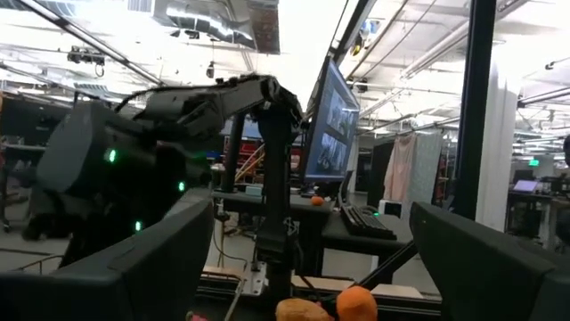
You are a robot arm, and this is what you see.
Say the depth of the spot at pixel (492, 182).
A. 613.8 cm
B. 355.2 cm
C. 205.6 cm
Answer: B
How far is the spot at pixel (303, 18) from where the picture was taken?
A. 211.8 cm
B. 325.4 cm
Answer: B
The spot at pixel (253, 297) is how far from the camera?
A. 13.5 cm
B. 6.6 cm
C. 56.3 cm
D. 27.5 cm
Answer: C
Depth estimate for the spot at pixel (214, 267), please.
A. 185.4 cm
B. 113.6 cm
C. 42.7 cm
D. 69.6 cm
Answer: D
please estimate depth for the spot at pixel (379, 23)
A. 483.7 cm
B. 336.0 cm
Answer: B
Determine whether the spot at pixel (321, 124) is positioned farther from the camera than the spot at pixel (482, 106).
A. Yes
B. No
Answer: A
